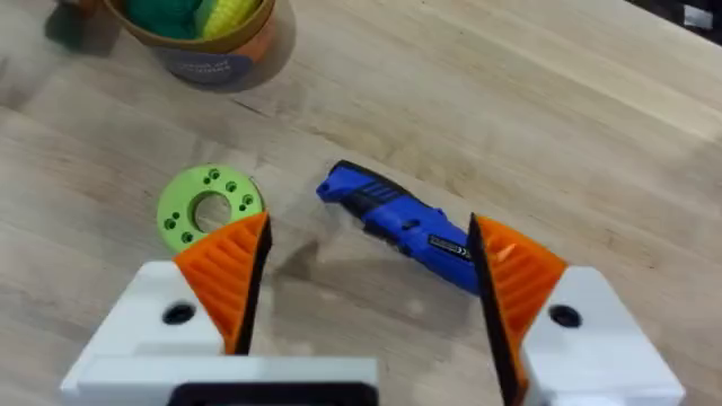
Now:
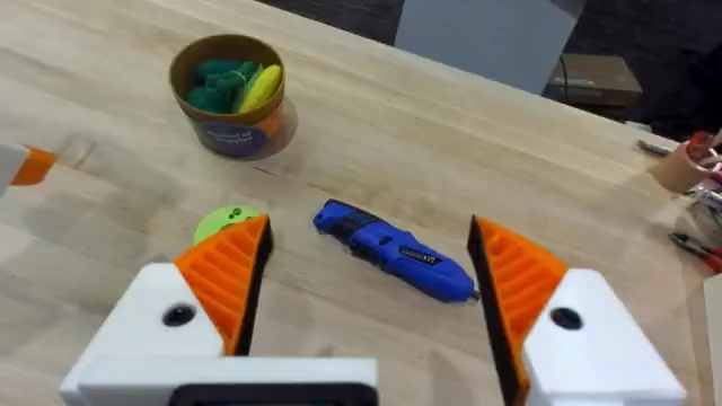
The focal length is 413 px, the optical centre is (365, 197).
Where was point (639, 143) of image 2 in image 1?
out of view
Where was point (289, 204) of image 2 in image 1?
[284, 159]
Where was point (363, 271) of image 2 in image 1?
[379, 253]
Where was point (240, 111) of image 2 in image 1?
[211, 29]
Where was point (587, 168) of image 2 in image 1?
[673, 116]
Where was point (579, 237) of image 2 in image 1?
[647, 212]
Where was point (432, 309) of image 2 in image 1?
[460, 303]
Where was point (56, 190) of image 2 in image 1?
out of view
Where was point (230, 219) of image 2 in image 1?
[206, 184]
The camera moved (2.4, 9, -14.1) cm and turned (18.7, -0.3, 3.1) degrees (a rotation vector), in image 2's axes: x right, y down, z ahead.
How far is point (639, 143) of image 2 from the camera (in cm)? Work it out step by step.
Match in image 1: out of view, so can't triangulate
Depth by eye ≈ 67.2 cm
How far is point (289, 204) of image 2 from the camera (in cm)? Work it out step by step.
Match in image 1: (284, 159)
Lens distortion: small
Corrected for the turn = (284, 159) rotated by (-18.7, 0.3, -3.1) degrees = (286, 300)
Parallax in y = 300 - 204 = 96 px
Pixels from centre = 300 - 197 = 103 px
Depth = (focal length × move down - pixels from centre × move ahead) / parallax = (413 × 9 - 103 × (-14.1)) / 96 = (3717 - (-1452.3)) / 96 = 5169.3 / 96 = 53.8 cm
